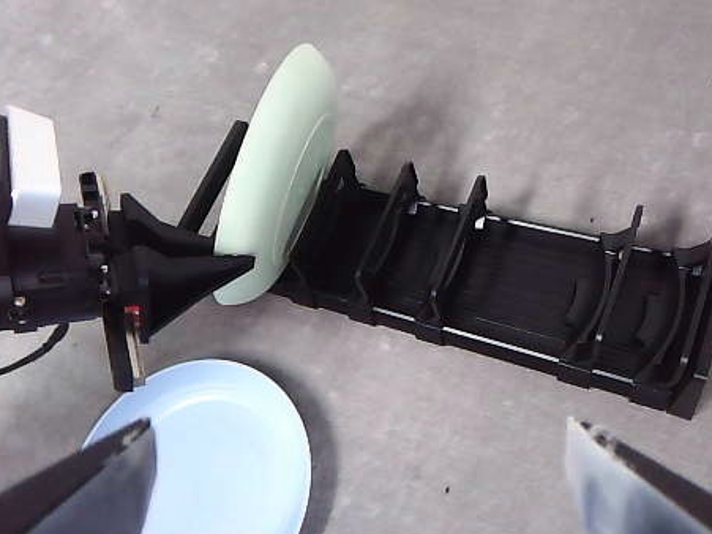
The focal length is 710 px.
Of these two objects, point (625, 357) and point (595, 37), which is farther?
point (595, 37)

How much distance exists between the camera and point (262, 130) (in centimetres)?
44.4

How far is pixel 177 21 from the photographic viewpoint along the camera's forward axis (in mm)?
817

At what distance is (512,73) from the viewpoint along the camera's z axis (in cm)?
65.7

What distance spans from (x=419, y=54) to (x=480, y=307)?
28.3cm

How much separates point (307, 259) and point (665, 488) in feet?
1.575

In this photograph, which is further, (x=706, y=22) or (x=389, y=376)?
(x=706, y=22)

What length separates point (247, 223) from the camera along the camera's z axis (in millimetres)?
458

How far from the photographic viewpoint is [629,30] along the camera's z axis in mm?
643

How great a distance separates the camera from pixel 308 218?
562mm

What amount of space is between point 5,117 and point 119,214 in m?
0.081

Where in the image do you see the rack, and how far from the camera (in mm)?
[521, 282], 549 mm

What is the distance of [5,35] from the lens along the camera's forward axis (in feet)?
2.910

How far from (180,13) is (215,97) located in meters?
0.144

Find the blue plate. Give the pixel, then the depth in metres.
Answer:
[206,495], 0.544 metres

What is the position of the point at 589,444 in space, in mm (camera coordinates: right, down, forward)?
(41, 32, 124)

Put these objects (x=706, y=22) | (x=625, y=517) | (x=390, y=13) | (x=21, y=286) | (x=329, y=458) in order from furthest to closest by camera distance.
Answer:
1. (x=390, y=13)
2. (x=706, y=22)
3. (x=329, y=458)
4. (x=21, y=286)
5. (x=625, y=517)

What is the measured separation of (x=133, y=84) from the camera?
78.6cm

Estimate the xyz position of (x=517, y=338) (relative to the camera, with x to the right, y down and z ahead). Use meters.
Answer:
(0.120, 0.054, 0.526)
